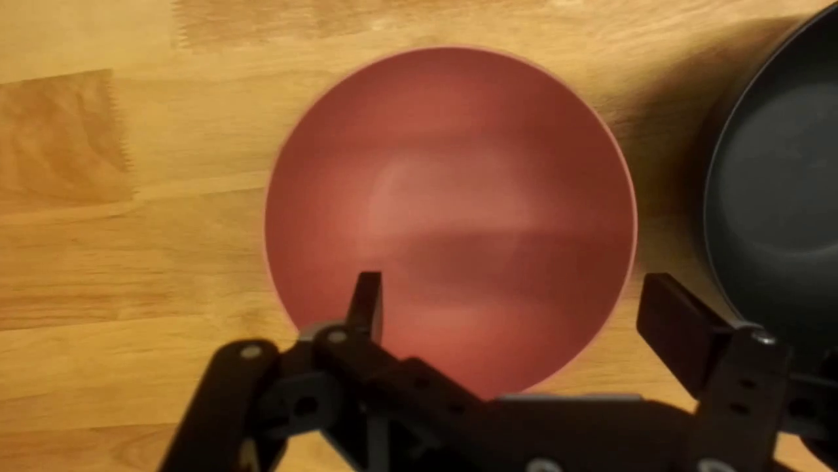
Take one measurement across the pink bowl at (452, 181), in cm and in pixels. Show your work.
Actual size: about 16.8 cm
Edges: (284, 146), (627, 276)
Size in pixels = sqrt((627 - 284)^2 + (276 - 146)^2) = 367 px
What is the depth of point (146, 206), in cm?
29.8
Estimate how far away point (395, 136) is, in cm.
26.2
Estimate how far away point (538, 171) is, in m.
0.263
